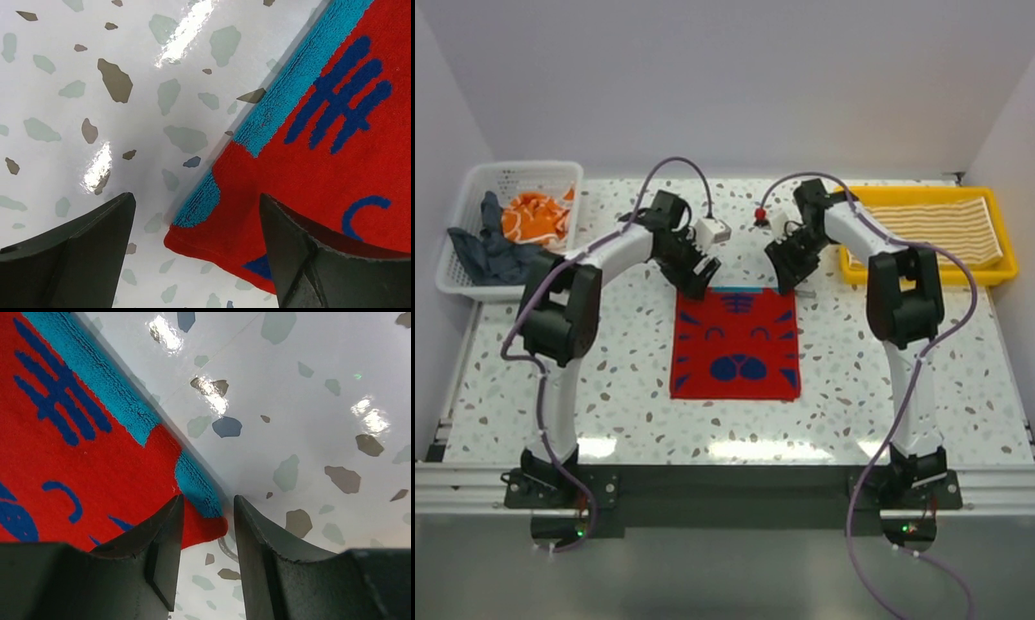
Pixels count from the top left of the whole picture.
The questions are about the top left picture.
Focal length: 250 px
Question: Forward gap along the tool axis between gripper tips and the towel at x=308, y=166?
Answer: About 20 mm

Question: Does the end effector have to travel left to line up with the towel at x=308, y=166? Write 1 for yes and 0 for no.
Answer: 0

